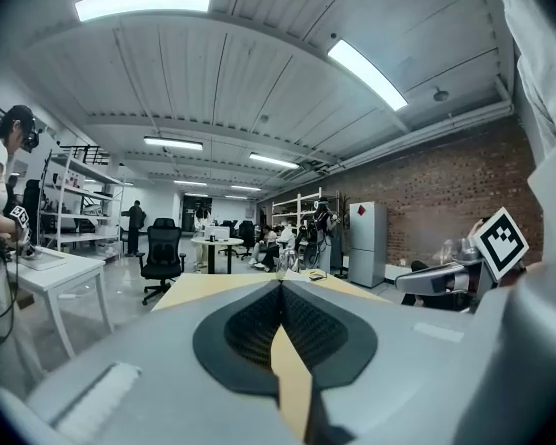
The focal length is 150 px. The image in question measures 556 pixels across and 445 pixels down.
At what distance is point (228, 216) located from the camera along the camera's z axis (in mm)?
5502

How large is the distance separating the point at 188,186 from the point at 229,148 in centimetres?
251.9

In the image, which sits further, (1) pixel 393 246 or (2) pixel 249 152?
(2) pixel 249 152

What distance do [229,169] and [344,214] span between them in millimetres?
3521

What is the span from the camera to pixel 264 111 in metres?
2.055

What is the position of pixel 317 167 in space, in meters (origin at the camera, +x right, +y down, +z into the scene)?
(1.094, -1.510, 3.902)

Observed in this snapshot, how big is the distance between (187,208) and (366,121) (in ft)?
18.874

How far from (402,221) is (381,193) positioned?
71.7 centimetres

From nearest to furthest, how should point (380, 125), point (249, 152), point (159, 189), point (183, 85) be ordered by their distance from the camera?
point (183, 85), point (380, 125), point (249, 152), point (159, 189)

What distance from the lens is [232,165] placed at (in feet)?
14.267

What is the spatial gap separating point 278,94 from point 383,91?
1.362 meters

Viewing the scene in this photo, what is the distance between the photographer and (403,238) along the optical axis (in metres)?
2.292

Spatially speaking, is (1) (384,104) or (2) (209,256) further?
(2) (209,256)

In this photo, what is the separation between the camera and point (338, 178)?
12.356ft

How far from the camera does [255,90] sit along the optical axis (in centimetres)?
161.5

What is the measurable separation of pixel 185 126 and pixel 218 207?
3.423 meters

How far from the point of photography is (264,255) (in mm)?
3631

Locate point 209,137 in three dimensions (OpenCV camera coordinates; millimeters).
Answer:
(-1494, -1824, 2794)

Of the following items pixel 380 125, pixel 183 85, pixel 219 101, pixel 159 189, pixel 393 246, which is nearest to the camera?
pixel 183 85

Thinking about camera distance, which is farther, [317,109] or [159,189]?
[159,189]

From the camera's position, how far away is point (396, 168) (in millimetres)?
2349

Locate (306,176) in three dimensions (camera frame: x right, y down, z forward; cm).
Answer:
(88.6, -142.0, 446.8)

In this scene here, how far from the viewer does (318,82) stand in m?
1.428
